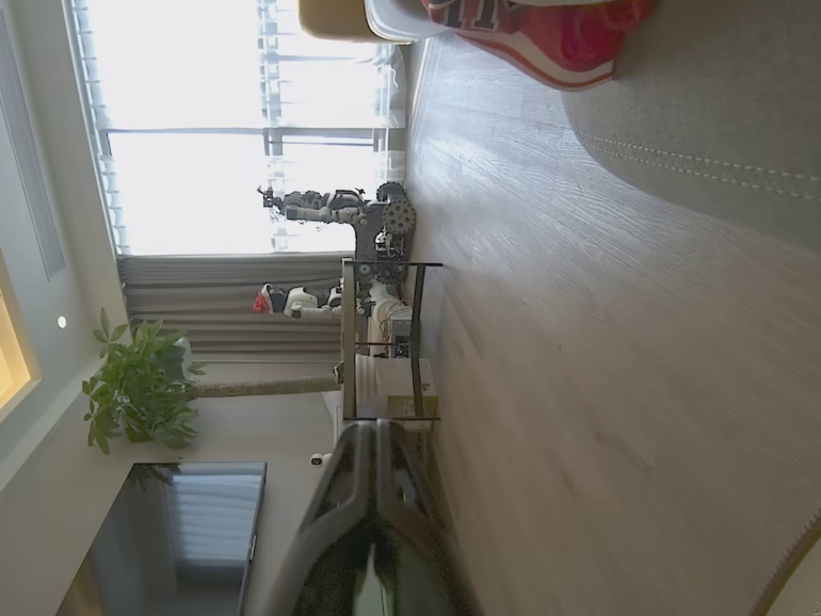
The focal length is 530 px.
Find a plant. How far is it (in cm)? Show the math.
Position in the image: (141, 391)
Edge pixels: (136, 441), (148, 324)
Size in pixels = sqrt((148 - 136)**2 + (441 - 324)**2) = 118 px
True size ~ 84.0 cm
Depth = focal length * true size / size in pixels = 530 * 84.0 / 118 = 377.3 cm
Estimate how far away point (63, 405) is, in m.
3.801
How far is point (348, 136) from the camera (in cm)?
371.3
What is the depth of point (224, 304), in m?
4.119
